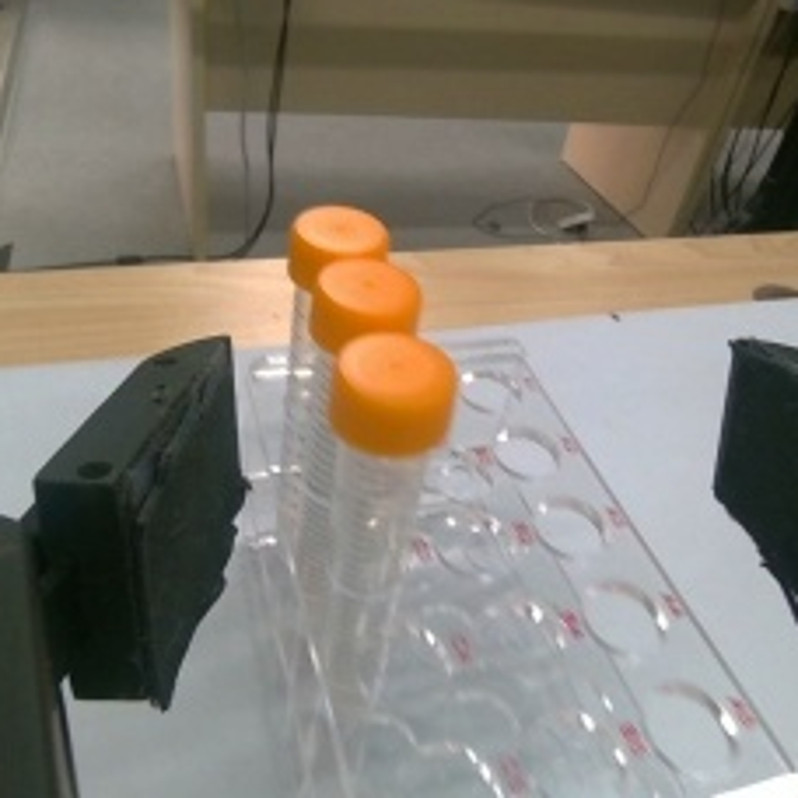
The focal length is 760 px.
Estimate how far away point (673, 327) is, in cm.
37.9
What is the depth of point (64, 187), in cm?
180.5
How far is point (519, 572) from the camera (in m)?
0.162
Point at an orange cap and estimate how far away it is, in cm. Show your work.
Pixel: (393, 386)
Edge pixels: (333, 386), (451, 403)
Size in the image = √((451 - 333)² + (403 - 386)²) = 119 px
Real size ≈ 1.9 cm
Distance from the camera = focal length × real size / size in the image = 760 × 1.9 / 119 = 12.1 cm
